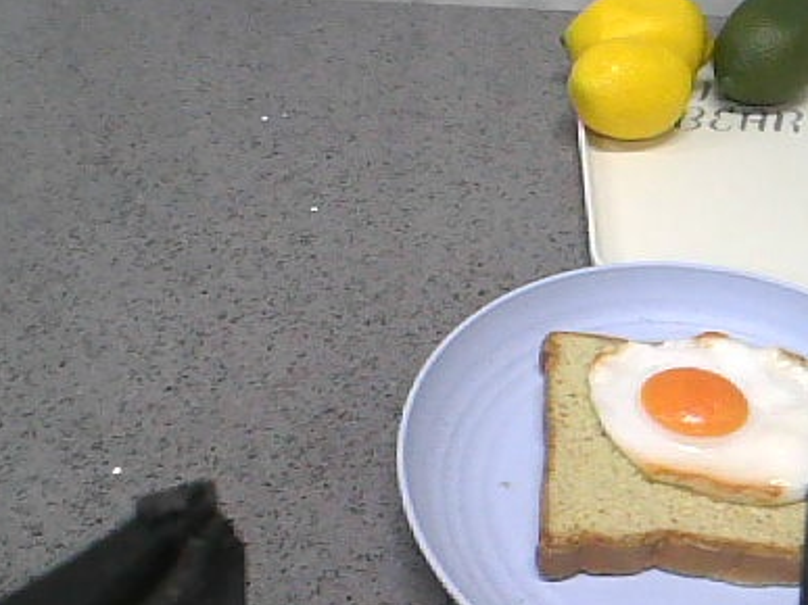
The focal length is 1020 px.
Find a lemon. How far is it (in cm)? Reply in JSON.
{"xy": [667, 17], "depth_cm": 60.5}
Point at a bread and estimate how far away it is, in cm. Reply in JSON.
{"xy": [608, 518], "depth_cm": 35.5}
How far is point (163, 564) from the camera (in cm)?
9.1
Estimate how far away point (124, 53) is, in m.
0.662
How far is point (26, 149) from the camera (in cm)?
56.7
